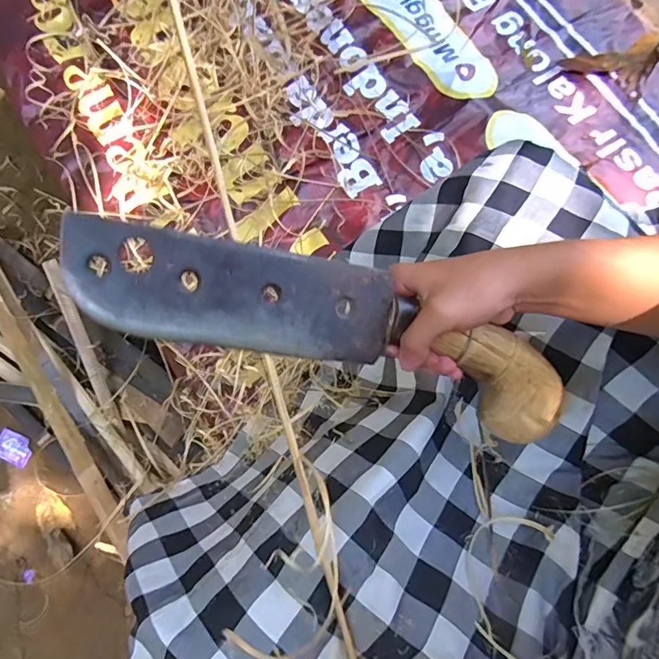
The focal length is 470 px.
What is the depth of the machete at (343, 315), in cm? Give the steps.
Endpoints: (59, 248), (565, 390)
Real size ≈ 36.5 cm
Size in the image = √((565 − 59)² + (390 − 248)²) = 526 px
Distance = focal length × real size / size in the image = 470 × 36.5 / 526 = 32.6 cm
